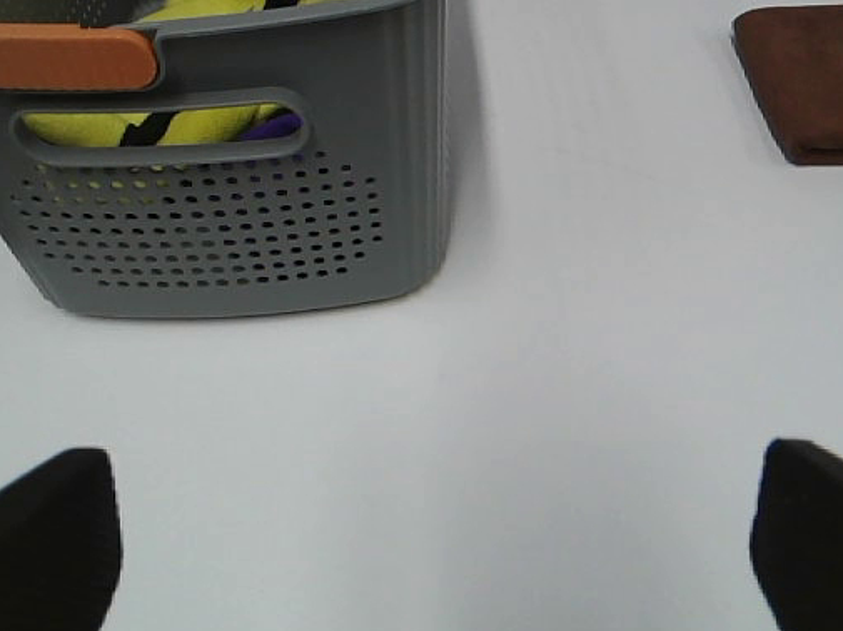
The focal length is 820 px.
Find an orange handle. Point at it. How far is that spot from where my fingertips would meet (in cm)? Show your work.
Where the fingertips would meet: pixel (433, 500), depth ≈ 12.1 cm
Orange handle: pixel (29, 55), depth ≈ 29.4 cm
Ahead = object depth - fingertip depth = 29.4 - 12.1 = 17.3 cm
Right of the fingertips ≈ -14.3 cm
Down from the fingertips ≈ -11.2 cm
Straight-line distance = √(ahead² + right² + down²) = √(17.3² + (-14.3)² + (-11.2)²) = 25.1 cm
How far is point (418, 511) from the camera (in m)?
0.37
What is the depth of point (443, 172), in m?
0.41
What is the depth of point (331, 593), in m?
0.35
